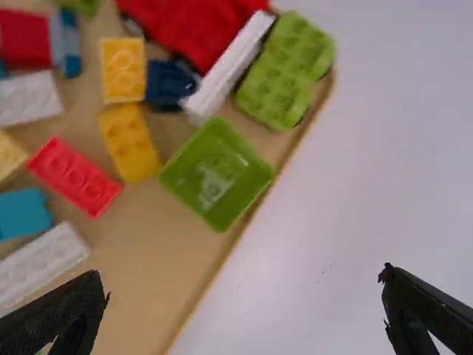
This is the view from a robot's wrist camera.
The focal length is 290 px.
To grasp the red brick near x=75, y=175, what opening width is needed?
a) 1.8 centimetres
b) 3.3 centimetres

b) 3.3 centimetres

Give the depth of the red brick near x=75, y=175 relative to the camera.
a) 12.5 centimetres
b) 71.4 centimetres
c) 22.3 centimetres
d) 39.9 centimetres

c) 22.3 centimetres

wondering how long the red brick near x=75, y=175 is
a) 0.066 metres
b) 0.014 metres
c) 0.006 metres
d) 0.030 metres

a) 0.066 metres

